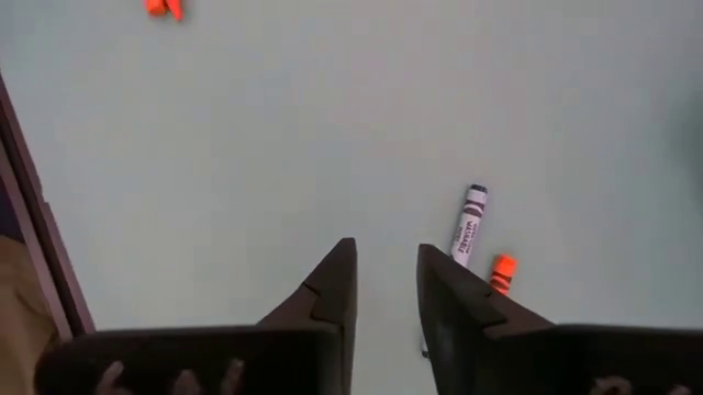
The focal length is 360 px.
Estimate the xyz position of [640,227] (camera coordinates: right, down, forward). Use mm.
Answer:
(117, 12, 145)

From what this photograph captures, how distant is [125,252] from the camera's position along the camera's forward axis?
0.485 feet

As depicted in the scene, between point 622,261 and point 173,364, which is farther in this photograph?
point 622,261

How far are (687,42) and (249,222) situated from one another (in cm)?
19.5

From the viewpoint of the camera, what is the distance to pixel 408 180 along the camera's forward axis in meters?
0.147

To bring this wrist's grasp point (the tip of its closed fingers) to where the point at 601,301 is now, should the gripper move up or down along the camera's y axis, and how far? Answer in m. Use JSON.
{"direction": "down", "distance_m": 0.024}

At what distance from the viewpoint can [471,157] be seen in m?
0.147

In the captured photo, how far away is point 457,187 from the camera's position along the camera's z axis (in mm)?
147

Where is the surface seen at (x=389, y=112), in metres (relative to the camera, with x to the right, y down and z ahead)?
(0.014, -0.036, 0.149)

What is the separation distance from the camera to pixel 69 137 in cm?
15.1

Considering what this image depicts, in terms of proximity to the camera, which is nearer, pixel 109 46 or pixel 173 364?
pixel 173 364

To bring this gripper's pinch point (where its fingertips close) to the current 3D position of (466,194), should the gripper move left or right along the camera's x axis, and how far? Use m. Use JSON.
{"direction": "right", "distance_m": 0.035}

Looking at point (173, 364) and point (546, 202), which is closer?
point (173, 364)

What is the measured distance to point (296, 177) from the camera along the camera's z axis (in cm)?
14.9

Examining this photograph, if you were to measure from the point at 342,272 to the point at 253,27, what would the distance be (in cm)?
12.1

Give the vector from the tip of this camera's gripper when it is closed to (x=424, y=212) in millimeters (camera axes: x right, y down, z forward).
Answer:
(17, -13, 38)

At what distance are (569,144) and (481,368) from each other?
0.120 m

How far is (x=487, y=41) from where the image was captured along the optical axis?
0.148 metres

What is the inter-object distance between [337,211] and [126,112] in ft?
0.330

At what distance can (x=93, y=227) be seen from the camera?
148 mm

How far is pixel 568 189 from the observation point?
14.5 centimetres

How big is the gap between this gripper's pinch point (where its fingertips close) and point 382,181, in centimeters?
4.6

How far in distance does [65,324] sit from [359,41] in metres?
0.169

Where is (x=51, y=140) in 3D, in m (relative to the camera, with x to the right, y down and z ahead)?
(-0.131, -0.025, 0.151)
